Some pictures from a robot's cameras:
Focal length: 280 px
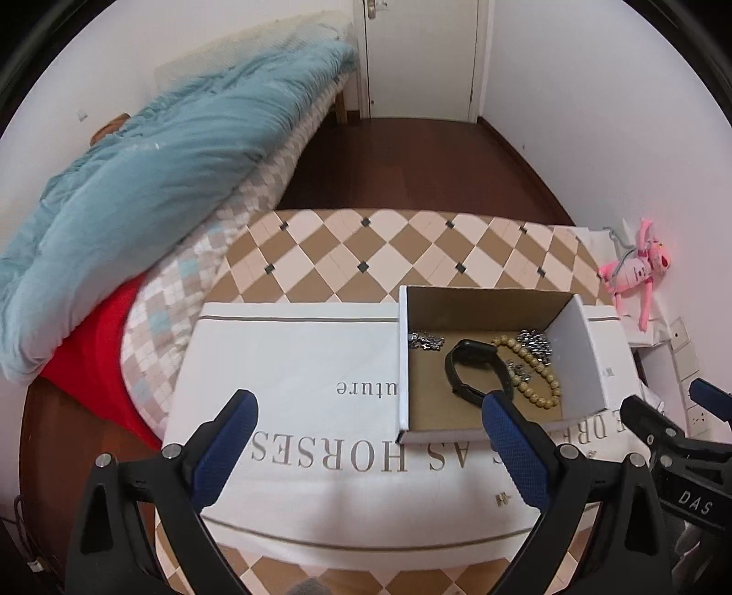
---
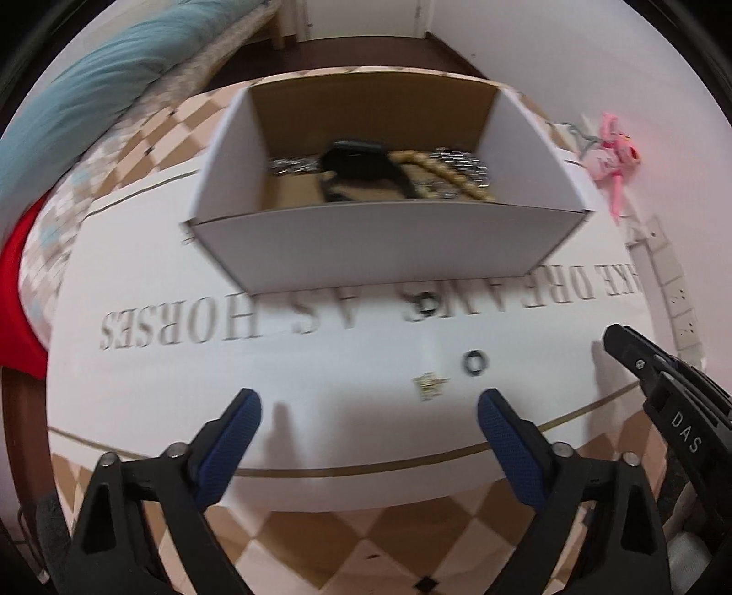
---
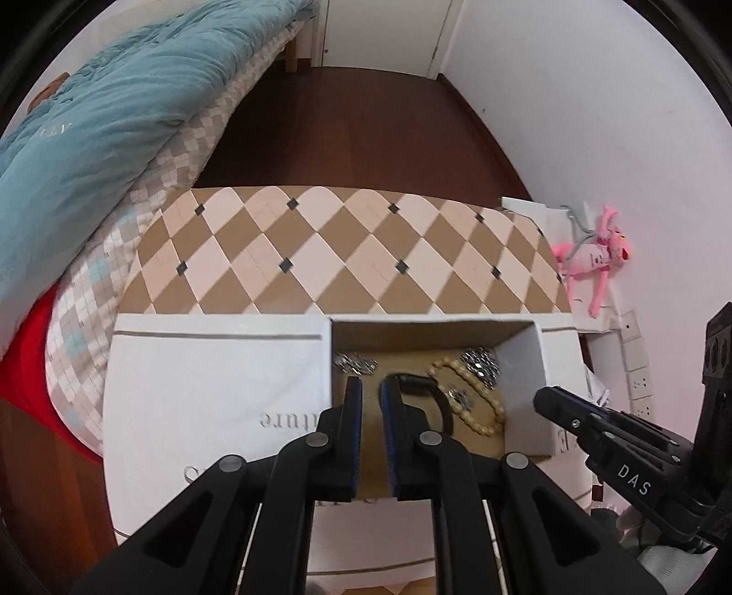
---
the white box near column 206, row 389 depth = 21.6cm.
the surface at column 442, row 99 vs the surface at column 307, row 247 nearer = The surface at column 307, row 247.
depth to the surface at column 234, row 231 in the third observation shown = 28.1cm.
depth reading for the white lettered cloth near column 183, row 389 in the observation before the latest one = 13.3cm.
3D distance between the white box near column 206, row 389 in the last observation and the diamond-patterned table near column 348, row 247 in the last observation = 20.1cm.
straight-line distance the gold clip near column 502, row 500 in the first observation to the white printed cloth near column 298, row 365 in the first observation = 23.6cm.
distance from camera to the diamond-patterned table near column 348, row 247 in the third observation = 29.3cm.
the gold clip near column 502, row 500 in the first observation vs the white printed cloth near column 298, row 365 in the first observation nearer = The gold clip.
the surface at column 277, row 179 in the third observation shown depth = 91.0cm.
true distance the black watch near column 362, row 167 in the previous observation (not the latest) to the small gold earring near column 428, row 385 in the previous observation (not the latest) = 13.9cm.
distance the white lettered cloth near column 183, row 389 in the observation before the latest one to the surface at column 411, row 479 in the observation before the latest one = 13.6cm.
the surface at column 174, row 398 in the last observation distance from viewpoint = 20.6cm.
